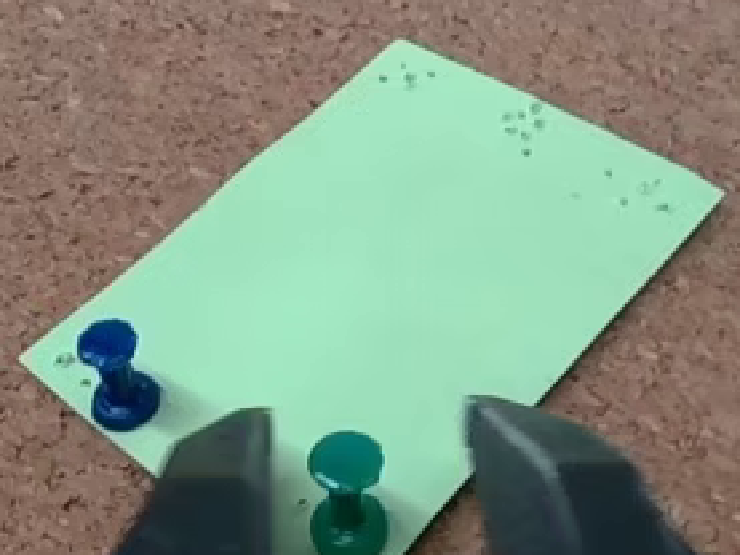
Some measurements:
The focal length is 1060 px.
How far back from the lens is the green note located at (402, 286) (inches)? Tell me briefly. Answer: It's 5.0 inches away.
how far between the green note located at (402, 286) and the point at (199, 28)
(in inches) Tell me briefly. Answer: Somewhere around 2.4 inches.
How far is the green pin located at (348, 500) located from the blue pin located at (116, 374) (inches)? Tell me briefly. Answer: roughly 1.1 inches
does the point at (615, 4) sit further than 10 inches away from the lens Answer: no
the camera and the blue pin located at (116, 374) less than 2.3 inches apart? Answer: no
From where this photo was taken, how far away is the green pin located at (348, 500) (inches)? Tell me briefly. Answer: Looks like 3.9 inches.
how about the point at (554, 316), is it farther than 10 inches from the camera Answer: no
